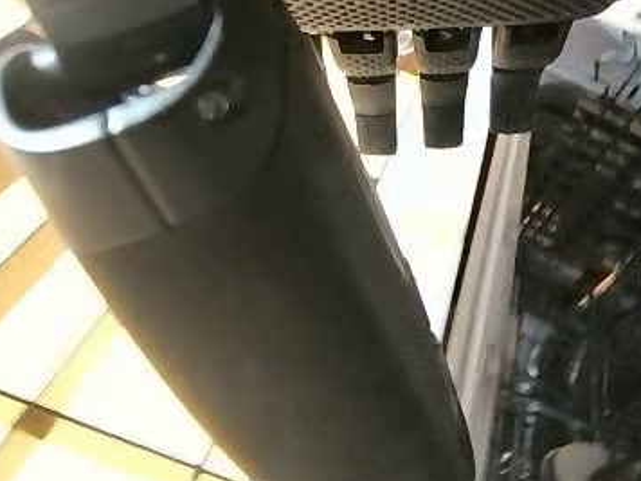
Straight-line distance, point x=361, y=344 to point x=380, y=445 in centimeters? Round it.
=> Roughly 2 centimeters.
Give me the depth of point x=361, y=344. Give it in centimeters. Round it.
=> Roughly 6 centimeters.
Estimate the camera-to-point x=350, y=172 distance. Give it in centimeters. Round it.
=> Roughly 6 centimeters.
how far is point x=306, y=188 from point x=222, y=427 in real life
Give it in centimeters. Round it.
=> Roughly 3 centimeters.
